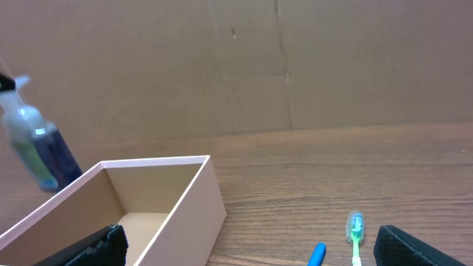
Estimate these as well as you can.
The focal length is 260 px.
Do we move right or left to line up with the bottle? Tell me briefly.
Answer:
Looks like left.
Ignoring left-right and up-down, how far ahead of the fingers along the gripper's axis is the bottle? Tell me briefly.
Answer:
Roughly 25.5 centimeters ahead of the tips.
